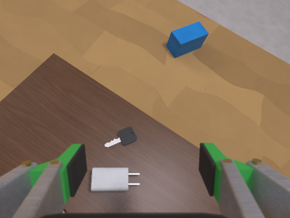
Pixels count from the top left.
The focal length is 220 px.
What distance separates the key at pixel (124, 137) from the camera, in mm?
322 millimeters
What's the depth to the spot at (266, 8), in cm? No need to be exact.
149 centimeters
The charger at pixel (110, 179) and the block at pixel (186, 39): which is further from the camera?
the block
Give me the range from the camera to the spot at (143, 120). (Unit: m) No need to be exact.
0.34 meters
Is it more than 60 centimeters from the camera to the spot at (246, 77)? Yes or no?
no
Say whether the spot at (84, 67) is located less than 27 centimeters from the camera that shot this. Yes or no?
no
